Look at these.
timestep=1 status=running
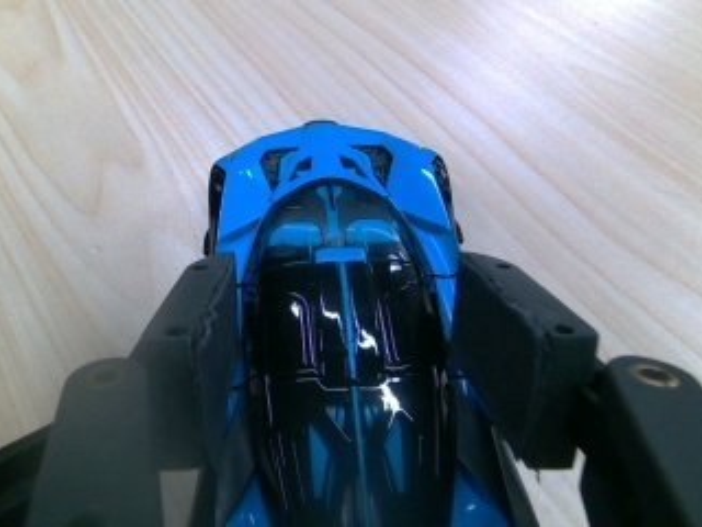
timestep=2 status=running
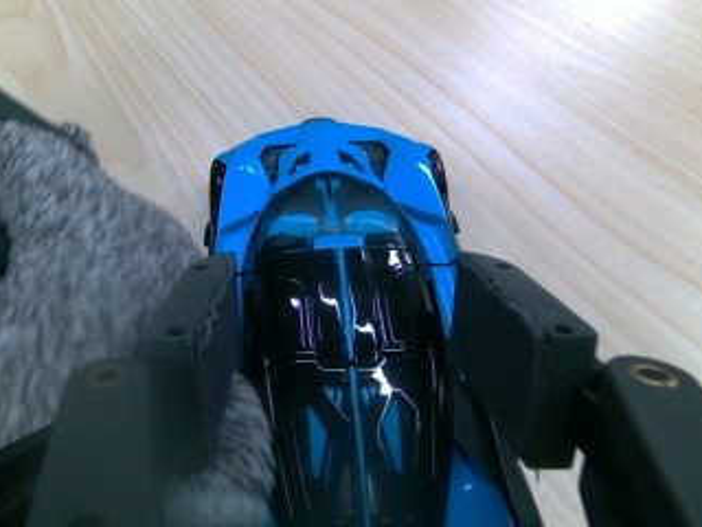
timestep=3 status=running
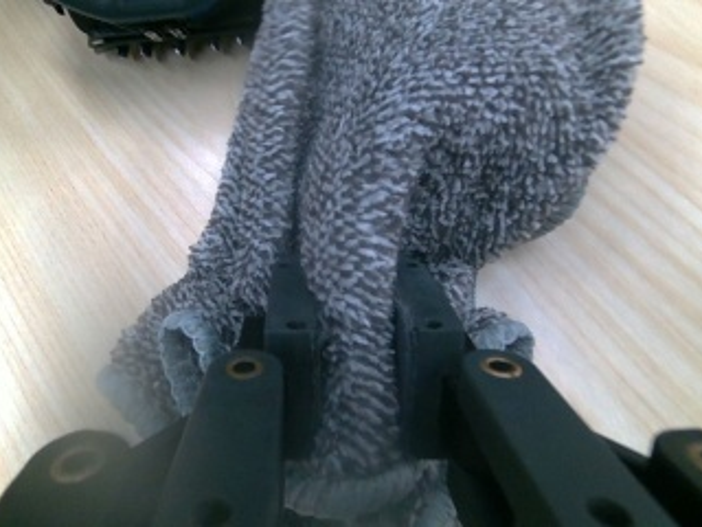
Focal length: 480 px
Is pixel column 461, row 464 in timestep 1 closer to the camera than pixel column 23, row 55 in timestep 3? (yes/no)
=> yes
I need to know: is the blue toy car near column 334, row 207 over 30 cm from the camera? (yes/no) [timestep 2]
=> no
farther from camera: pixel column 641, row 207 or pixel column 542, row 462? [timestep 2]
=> pixel column 641, row 207
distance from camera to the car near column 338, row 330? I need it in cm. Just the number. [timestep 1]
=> 8.5
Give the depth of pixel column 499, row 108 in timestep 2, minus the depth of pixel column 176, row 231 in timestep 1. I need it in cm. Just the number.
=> 3.8
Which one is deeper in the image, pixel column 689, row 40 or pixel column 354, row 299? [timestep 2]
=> pixel column 689, row 40
